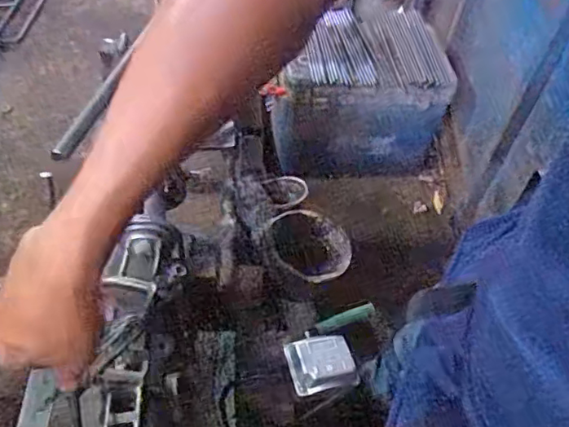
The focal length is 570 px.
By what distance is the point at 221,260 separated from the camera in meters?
0.77

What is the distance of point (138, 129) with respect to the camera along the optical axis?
12.95 inches

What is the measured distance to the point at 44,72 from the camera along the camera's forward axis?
2.09 metres

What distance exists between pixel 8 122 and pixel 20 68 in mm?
265

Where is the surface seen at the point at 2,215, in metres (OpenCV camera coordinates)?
(-0.834, 0.006, 1.697)

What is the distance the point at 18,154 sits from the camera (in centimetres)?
186.8

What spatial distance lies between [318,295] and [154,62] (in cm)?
53.8

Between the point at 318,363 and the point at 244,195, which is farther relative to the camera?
the point at 244,195

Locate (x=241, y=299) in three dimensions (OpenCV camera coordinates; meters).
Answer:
(-0.058, 0.116, 0.777)

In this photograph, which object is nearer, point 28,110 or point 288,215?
point 288,215

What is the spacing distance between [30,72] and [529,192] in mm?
1976

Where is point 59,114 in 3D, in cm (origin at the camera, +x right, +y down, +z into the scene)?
(-78.4, -34.6, 200.5)

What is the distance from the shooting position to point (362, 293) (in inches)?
32.29

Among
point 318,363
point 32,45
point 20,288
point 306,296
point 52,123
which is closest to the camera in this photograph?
point 20,288

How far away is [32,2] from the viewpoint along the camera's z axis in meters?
2.31

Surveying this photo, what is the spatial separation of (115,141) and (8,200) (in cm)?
158.7

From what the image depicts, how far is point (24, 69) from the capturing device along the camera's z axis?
206.7cm

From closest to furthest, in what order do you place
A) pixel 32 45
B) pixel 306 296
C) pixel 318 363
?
1. pixel 318 363
2. pixel 306 296
3. pixel 32 45

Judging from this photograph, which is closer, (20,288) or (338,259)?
(20,288)

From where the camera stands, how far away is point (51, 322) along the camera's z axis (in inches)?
13.33

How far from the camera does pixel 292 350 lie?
762 mm

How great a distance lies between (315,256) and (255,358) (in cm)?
16.5

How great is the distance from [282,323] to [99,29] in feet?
6.02
